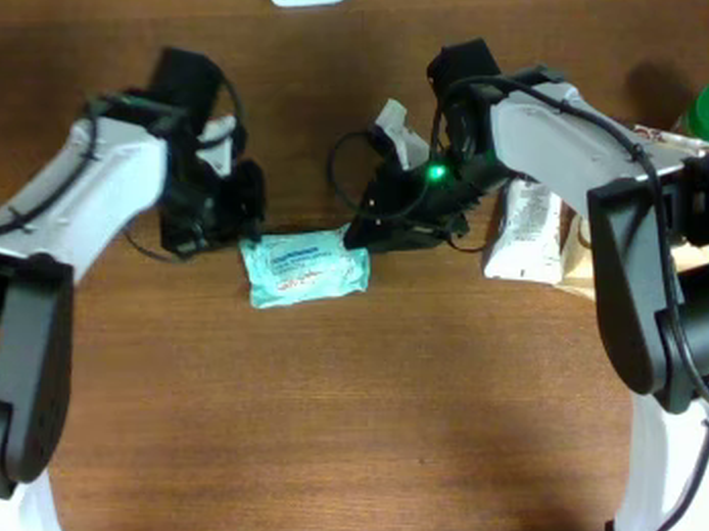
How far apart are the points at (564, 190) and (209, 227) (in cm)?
31.8
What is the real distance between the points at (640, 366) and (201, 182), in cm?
38.6
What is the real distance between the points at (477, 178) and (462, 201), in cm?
2.9
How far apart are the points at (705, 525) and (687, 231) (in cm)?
21.8
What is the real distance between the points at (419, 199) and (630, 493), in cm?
29.9
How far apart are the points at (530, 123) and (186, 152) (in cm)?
24.9
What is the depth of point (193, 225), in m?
0.807
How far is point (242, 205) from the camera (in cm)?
82.1
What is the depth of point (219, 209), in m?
0.807
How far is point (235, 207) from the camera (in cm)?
82.3
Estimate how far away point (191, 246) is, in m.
0.834
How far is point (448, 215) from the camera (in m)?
0.839
